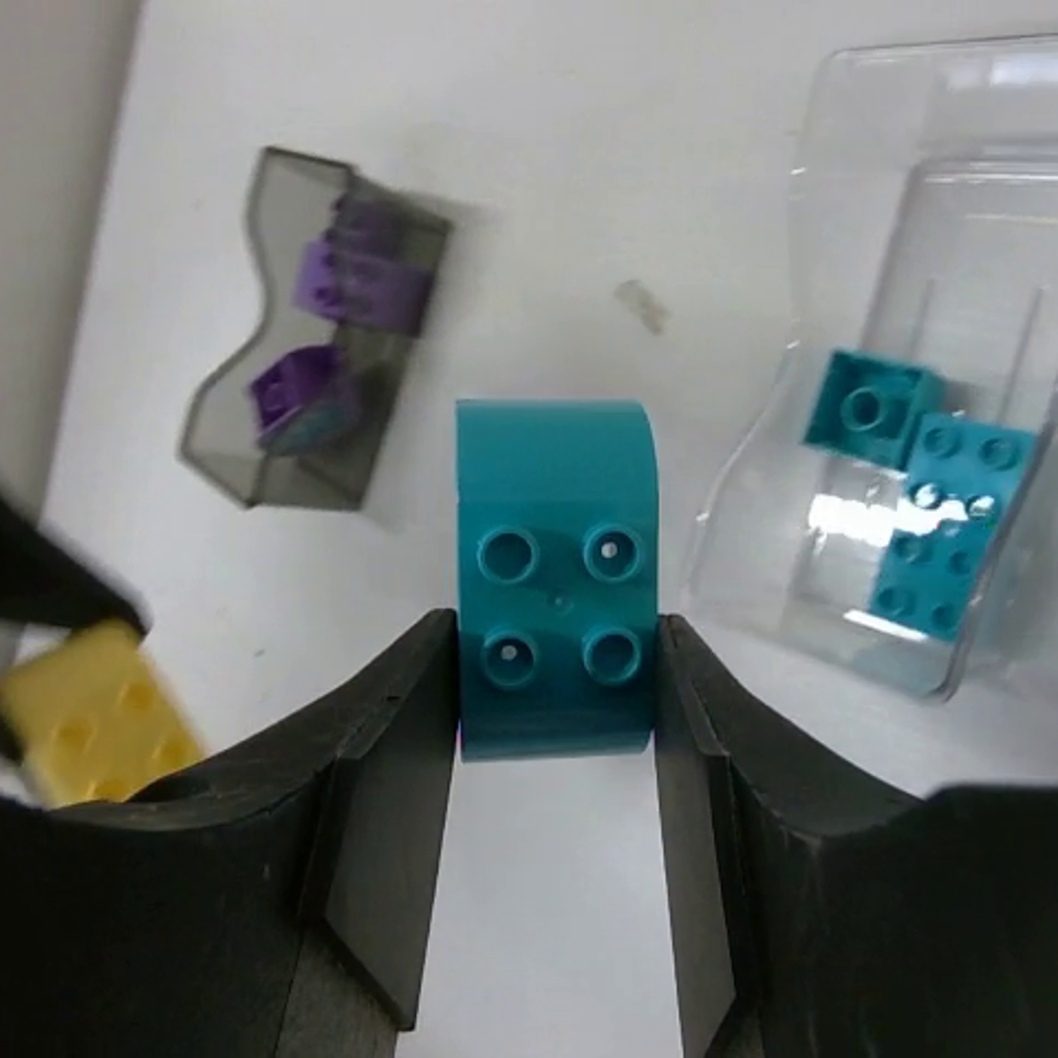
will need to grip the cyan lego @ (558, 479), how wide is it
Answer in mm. roughly 30 millimetres
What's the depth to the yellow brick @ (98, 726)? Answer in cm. The camera is 20.3 centimetres from the yellow brick @ (98, 726).
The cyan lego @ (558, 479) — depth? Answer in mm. 135 millimetres.
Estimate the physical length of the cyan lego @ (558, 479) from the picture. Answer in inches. Maybe 2.2 inches.
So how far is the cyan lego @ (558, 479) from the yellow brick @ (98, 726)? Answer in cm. Straight line: 14.1 centimetres.
